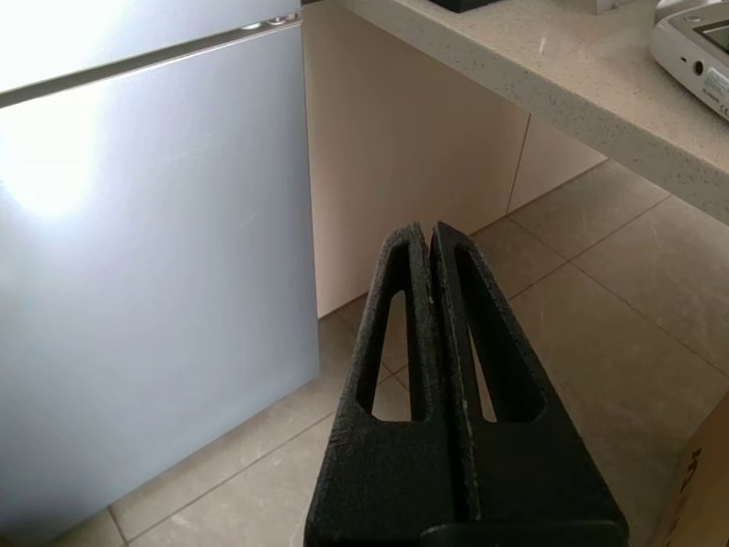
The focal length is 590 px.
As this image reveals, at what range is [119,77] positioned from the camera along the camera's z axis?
0.64 metres

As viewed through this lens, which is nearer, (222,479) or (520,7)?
(520,7)

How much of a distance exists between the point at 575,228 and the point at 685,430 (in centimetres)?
60.9

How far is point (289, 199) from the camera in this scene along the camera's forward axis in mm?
903

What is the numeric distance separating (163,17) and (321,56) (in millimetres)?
293

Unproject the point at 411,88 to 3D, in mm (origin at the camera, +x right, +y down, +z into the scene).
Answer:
(81, -323, 1035)

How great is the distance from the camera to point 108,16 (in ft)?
1.96

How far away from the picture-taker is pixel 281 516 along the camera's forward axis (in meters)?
1.10

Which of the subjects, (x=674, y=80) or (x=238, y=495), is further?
(x=238, y=495)

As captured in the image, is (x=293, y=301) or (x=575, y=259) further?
(x=575, y=259)

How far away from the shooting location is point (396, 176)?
1.16 m

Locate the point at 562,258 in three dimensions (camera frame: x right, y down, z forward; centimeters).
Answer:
(51.1, -3.9, 154.2)

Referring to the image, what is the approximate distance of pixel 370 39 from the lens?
35.90 inches

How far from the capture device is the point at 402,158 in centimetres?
113.7

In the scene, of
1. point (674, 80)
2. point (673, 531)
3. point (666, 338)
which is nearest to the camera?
point (674, 80)

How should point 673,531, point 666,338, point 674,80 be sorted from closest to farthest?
1. point 674,80
2. point 673,531
3. point 666,338

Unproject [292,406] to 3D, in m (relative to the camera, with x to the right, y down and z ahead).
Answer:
(-0.149, 0.274, 1.245)

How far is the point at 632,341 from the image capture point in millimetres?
1359

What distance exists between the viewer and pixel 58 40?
582 millimetres

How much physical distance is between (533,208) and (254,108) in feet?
3.60

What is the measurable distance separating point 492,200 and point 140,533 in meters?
1.02

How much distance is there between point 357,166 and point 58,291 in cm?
53.3

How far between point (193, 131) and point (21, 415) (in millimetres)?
461
